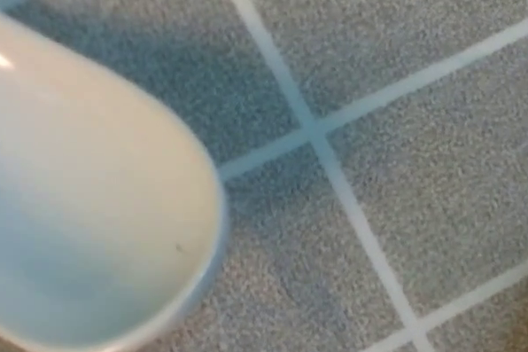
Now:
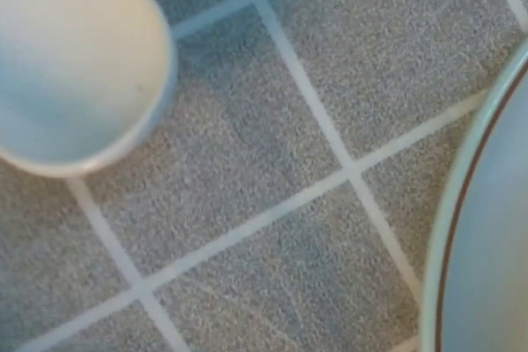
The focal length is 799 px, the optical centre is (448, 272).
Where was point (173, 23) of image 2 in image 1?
[218, 166]
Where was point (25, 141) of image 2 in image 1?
[33, 313]
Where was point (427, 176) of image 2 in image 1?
[503, 336]
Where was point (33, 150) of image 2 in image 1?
[42, 325]
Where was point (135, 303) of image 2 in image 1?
out of view
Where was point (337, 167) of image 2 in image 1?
[399, 326]
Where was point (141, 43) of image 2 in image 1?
[184, 195]
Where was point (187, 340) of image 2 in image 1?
out of view
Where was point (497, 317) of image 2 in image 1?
out of view
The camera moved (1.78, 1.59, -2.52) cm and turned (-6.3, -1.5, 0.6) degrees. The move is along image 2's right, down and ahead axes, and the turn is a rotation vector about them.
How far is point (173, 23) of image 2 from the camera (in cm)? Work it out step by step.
Match in image 1: (218, 166)
Lens distortion: small
Without the rotation = (218, 166) rotated by (6.3, 1.5, -0.6) degrees = (234, 78)
Disparity in x = 234 - 173 = 61 px
Pixels from centre = 234 - 448 = -214 px
Depth = (focal length · move right - pixels from centre · move ahead) / disparity = (799 · 1.78 - (-214) · (-2.52)) / 61 = (1422.22 - 539.28) / 61 = 882.94 / 61 = 14.5 cm
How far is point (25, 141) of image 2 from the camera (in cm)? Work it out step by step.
Match in image 1: (33, 313)
Lens distortion: small
Without the rotation = (33, 313) rotated by (6.3, 1.5, -0.6) degrees = (59, 229)
Disparity in y = 229 - 141 = 88 px
Pixels from centre = 229 - 272 = -43 px
Depth = (focal length · move down - pixels from centre · move ahead) / disparity = (799 · 1.59 - (-43) · (-2.52)) / 88 = (1270.41 - 108.36) / 88 = 1162.05 / 88 = 13.2 cm
